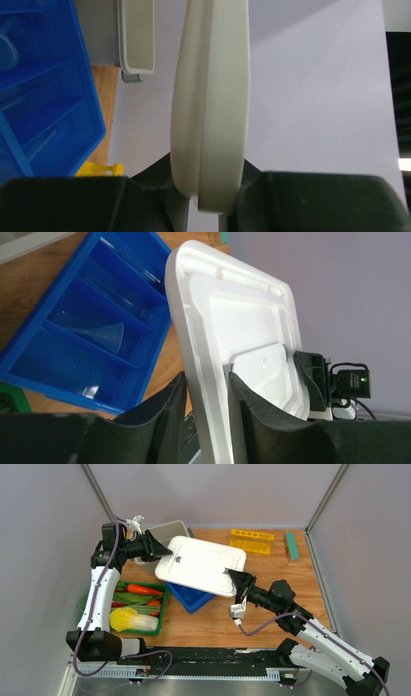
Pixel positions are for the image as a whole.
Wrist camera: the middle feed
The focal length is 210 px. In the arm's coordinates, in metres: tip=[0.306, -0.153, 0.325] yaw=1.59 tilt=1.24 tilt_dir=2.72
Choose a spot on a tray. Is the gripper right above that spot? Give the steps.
Tray: at (28, 362)
Spot straight below the gripper: (207, 374)
Gap right in the image ≈ -0.041 m
Gap up in the image ≈ 0.017 m
Image right, in the arm's axes = (cos(yaw), sin(yaw)) = (cos(1.59), sin(1.59)) = (-0.019, 1.000)
Image up, in the arm's axes = (-sin(yaw), cos(yaw)) = (-1.000, -0.019)
Move = gap right × image right + gap up × image up = -0.041 × (-0.019, 1.000) + 0.017 × (-1.000, -0.019) = (-0.016, -0.041) m
New position = tip + move = (0.306, -0.153) + (-0.016, -0.041) = (0.290, -0.194) m
Distance to move = √((-0.016)² + (-0.041)²) = 0.044 m
Lined up (within 0.02 m)? 0.044 ≥ 0.02, so no
